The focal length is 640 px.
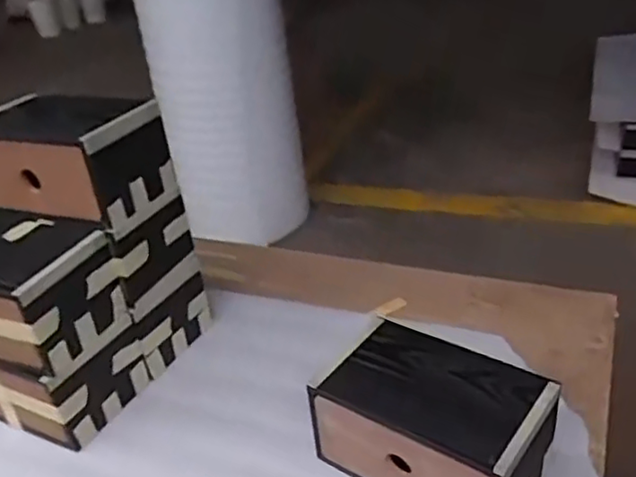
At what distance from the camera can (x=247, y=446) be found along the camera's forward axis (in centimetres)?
71.4

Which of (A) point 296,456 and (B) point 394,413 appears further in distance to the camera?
(A) point 296,456

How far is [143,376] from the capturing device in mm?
828

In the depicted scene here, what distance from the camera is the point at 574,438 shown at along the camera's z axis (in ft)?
2.284

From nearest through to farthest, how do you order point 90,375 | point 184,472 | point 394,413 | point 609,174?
point 394,413
point 184,472
point 90,375
point 609,174

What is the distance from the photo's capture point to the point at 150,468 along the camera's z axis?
2.290ft

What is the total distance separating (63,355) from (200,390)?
6.87 inches

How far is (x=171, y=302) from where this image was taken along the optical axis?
0.855m

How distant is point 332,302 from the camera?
1.068 m

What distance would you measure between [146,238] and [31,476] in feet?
0.988

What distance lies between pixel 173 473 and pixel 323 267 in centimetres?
44.5

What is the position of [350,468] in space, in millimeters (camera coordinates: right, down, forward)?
(34, 241, 663)

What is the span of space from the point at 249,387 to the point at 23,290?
28.5 centimetres

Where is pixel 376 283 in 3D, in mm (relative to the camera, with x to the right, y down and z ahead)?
(93, 72, 1016)

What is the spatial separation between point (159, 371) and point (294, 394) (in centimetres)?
19.8

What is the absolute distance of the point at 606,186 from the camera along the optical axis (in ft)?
7.120

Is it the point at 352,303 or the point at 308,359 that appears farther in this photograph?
the point at 352,303

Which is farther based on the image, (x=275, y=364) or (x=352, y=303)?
(x=352, y=303)

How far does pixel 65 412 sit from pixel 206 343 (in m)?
0.212

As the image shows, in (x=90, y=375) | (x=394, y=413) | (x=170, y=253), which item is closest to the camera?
(x=394, y=413)

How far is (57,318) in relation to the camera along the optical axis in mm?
689

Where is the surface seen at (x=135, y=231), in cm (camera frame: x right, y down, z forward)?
(-22.4, -0.8, 79.3)

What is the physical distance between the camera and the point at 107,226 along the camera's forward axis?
757 millimetres
